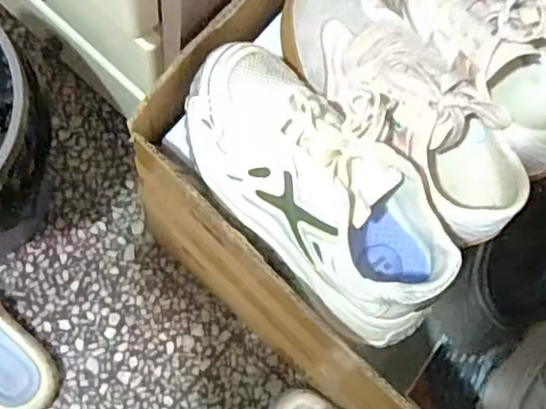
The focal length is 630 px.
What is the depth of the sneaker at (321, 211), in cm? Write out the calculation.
Opposite edges: (200, 66), (427, 310)
True span parallel to the image plane ≈ 24.0 cm
Apparent span = √((427 − 200)² + (310 − 66)²) = 333 px
Distance = focal length × true span / apparent span = 630 × 24.0 / 333 = 45.4 cm
